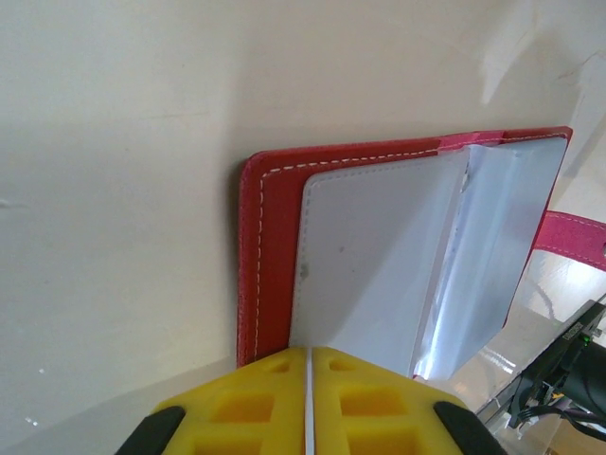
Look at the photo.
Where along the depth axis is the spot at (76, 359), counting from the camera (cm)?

6.5 cm

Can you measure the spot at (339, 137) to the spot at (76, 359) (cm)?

6.7 cm

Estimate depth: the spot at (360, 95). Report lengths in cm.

8.3 cm

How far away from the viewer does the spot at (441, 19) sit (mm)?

90 mm

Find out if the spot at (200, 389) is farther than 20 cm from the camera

no

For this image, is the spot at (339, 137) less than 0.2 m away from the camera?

yes

